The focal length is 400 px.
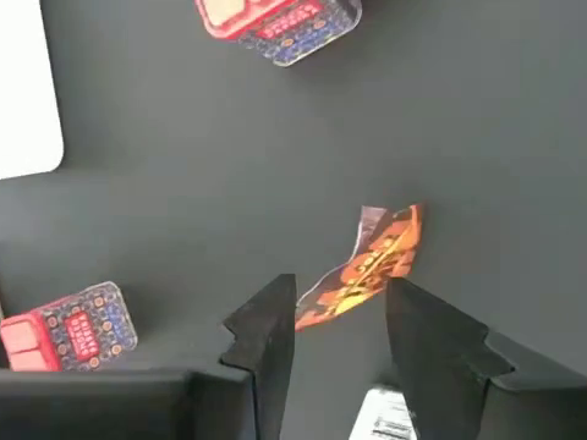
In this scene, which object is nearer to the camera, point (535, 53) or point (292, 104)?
point (535, 53)

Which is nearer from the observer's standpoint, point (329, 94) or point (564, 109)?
point (564, 109)

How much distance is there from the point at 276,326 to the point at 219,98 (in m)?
0.25

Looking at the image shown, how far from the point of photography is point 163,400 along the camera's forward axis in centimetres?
3.6

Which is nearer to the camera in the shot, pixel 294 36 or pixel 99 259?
pixel 294 36

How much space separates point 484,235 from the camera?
0.24 m

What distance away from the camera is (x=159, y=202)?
333mm

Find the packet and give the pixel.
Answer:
(360,269)

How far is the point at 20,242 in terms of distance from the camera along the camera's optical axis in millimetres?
413

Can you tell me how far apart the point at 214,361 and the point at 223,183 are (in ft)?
0.83

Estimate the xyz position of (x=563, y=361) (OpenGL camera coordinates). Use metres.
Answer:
(0.163, -0.085, -0.232)

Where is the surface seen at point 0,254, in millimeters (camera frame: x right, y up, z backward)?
(-313, -37, -430)

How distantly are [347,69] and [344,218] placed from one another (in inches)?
3.84

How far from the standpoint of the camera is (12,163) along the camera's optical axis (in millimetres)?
332

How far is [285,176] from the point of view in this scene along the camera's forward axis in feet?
0.93

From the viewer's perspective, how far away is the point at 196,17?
0.956 ft

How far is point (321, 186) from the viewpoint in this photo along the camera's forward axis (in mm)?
275

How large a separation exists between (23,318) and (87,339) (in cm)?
4.9
